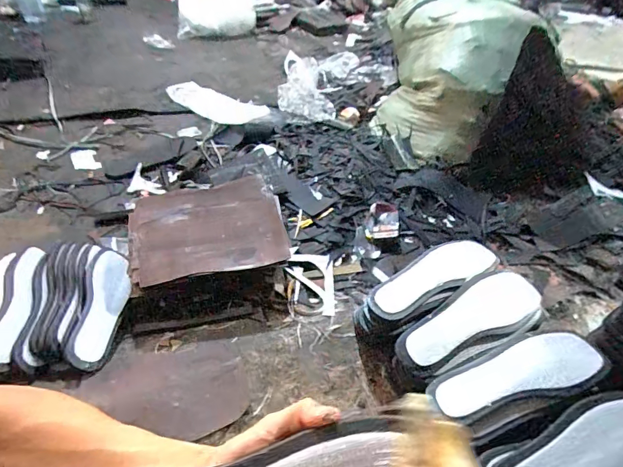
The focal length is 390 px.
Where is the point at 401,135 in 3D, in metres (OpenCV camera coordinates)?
(0.259, -0.284, 1.114)

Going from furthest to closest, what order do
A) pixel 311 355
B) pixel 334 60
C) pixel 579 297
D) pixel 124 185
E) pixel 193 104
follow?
pixel 334 60
pixel 193 104
pixel 124 185
pixel 579 297
pixel 311 355

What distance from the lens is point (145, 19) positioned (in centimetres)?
191.7

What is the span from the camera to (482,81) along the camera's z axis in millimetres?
945

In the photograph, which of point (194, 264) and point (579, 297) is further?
point (579, 297)

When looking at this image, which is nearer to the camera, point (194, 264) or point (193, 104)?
point (194, 264)

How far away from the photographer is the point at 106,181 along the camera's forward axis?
102.8 centimetres

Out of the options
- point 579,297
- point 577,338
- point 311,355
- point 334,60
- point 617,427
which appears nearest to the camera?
point 617,427

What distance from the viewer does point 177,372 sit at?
63.1 cm

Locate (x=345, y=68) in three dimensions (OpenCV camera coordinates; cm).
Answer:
(13.3, -65.1, 152.4)

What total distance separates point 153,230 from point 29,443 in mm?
475

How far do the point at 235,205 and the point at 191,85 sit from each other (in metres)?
0.80

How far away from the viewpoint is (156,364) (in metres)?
0.64

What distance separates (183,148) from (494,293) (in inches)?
36.02

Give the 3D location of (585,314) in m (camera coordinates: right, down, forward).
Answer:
(0.538, 0.159, 0.759)

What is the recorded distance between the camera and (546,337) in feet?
1.76

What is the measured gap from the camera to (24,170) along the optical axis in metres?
1.01

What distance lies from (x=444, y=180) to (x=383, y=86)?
58.6 centimetres

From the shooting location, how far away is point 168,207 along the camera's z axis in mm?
781

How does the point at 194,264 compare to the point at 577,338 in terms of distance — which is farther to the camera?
the point at 194,264

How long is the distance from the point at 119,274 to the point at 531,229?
922 millimetres

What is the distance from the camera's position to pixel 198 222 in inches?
30.15

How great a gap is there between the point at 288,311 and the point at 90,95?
113.4 cm
